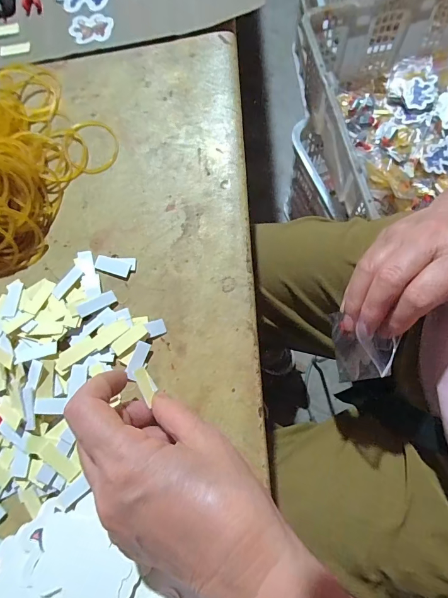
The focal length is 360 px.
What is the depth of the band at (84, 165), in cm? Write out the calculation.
Edges: (92, 121), (92, 174)
Actual size ≈ 4.6 cm
Size in pixels = 174 - 121 = 53 px
Distance from the camera = focal length × actual size / size in pixels = 360 × 4.6 / 53 = 31.2 cm
